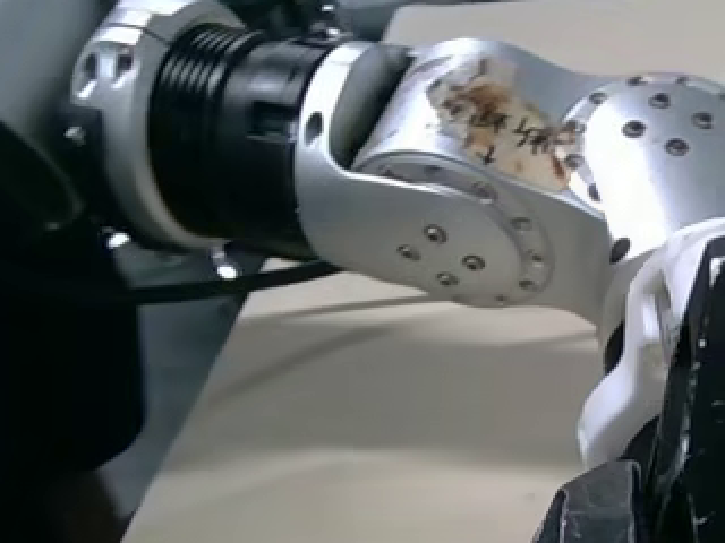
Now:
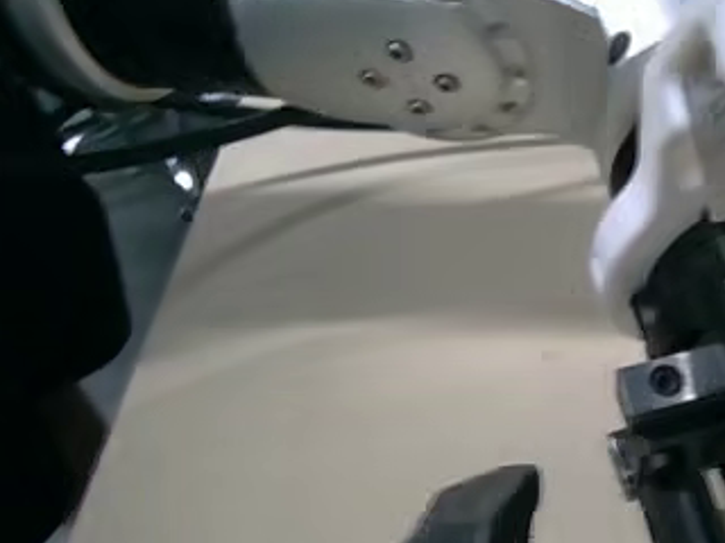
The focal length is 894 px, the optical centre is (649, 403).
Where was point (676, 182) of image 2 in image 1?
[650, 374]
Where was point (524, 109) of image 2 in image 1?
[539, 287]
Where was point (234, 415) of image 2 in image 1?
[247, 530]
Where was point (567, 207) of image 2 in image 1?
[575, 357]
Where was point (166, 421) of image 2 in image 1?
[183, 532]
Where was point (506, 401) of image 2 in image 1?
[499, 538]
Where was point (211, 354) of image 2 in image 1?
[233, 470]
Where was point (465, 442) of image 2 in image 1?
out of view
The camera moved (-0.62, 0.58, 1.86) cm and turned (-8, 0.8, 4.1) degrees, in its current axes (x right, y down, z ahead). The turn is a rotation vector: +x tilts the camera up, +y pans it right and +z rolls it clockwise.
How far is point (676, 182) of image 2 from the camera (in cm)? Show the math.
Match in image 1: (650, 374)
Lens distortion: small
Corrected for the turn = (650, 374) rotated by (8, -0.8, -4.1) degrees = (631, 248)
Shift in y = 248 − 182 = 66 px
Pixels from centre = 248 − 403 = -155 px
Depth = (focal length × move down − pixels from centre × move ahead) / shift = (894 × 0.58 − (-155) × 1.86) / 66 = (518.52 − (-288.3)) / 66 = 806.82 / 66 = 12.2 cm
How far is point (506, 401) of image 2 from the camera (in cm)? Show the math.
Match in image 1: (499, 538)
Lens distortion: small
Corrected for the turn = (499, 538) rotated by (8, -0.8, -4.1) degrees = (494, 423)
Shift in y = 423 − 401 = 22 px
Pixels from centre = 423 − 403 = 20 px
Depth = (focal length × move down − pixels from centre × move ahead) / shift = (894 × 0.58 − 20 × 1.86) / 22 = (518.52 − 37.2) / 22 = 481.32 / 22 = 21.9 cm
